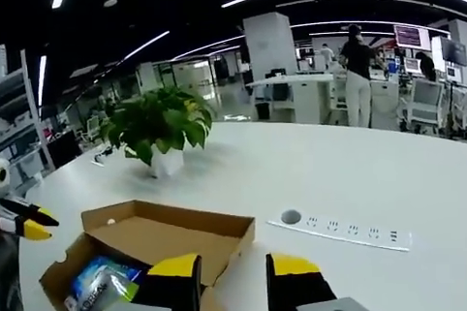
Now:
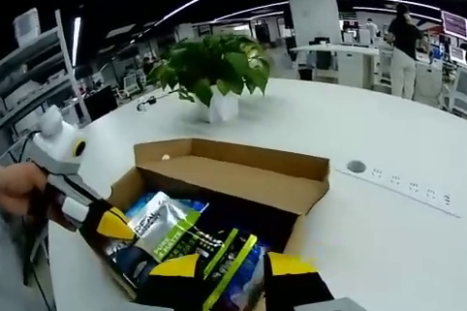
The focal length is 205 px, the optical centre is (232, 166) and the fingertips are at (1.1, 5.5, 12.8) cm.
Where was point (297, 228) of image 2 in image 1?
[204, 297]
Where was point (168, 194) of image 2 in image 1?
[112, 259]
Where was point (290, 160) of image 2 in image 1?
[217, 220]
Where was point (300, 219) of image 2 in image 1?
[208, 290]
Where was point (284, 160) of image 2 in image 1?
[212, 221]
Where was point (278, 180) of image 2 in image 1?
[204, 242]
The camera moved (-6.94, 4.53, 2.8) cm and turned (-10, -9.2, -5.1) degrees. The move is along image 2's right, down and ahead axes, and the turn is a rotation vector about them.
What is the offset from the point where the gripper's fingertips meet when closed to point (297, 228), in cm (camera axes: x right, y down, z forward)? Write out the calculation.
Match in image 1: (204, 297)
Lens distortion: too large to triangulate
Estimated depth ≈ 17.5 cm
Right of the camera ≈ 6.0 cm
Down from the camera ≈ 5.7 cm
From the fingertips = (right, down, depth) − fingertips = (6.0, 5.7, 17.5) − (1.1, 5.5, 12.8) = (4.9, 0.2, 4.7) cm
Between the fingers? no
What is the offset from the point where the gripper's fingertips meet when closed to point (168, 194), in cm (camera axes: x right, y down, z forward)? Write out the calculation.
Match in image 1: (112, 259)
Lens distortion: too large to triangulate
Estimated depth ≈ 31.6 cm
Right of the camera ≈ -10.4 cm
Down from the camera ≈ 4.5 cm
From the fingertips = (right, down, depth) − fingertips = (-10.4, 4.5, 31.6) − (1.1, 5.5, 12.8) = (-11.5, -1.0, 18.8) cm
Between the fingers? no
